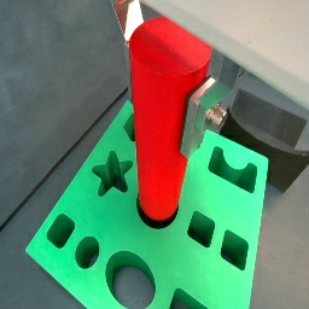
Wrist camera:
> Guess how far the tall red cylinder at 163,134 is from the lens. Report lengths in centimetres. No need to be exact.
13 centimetres
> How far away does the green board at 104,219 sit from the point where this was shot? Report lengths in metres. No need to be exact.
0.23 metres
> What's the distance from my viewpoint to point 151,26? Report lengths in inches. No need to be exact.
5 inches
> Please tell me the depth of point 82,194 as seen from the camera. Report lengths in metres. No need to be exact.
0.24 metres
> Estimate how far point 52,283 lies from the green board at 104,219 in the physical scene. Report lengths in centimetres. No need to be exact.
10 centimetres
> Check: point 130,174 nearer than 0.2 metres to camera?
No
